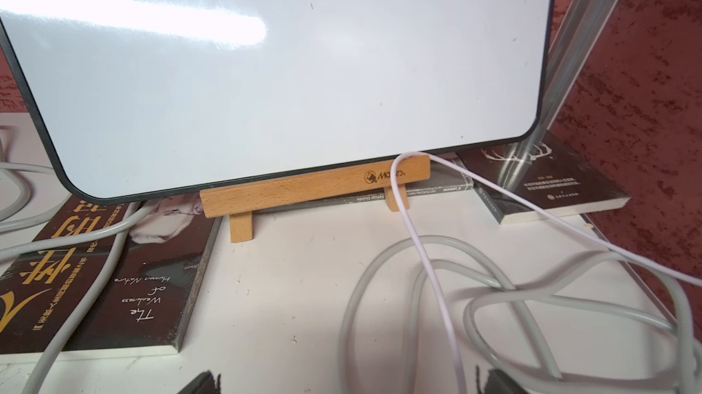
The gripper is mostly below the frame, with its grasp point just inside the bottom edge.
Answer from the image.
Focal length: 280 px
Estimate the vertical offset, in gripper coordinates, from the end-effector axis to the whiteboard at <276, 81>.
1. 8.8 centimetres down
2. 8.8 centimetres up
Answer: 2.
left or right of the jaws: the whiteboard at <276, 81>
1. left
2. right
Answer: 1.
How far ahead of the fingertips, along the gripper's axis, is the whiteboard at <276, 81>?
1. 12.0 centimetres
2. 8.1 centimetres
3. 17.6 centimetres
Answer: 3.
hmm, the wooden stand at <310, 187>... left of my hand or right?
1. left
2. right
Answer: 1.
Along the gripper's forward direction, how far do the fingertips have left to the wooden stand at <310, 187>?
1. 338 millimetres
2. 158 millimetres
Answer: 2.
